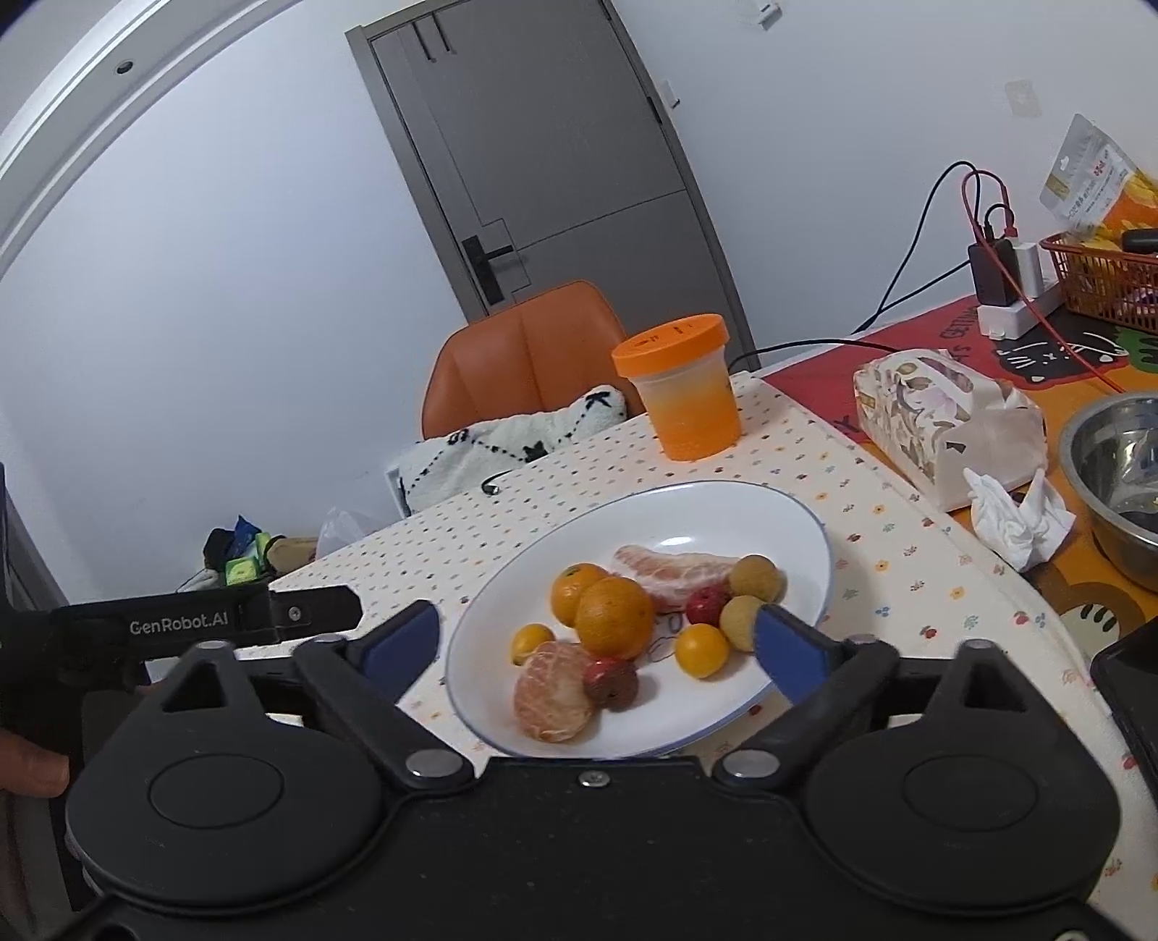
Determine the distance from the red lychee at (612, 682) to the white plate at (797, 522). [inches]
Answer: 4.9 inches.
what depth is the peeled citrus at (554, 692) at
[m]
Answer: 0.242 meters.
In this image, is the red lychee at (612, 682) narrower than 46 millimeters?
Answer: Yes.
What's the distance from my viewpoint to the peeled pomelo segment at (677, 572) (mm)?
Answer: 287 millimeters.
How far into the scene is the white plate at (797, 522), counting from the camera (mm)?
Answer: 267 millimeters.
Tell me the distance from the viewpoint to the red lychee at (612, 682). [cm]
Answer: 23.6 centimeters.
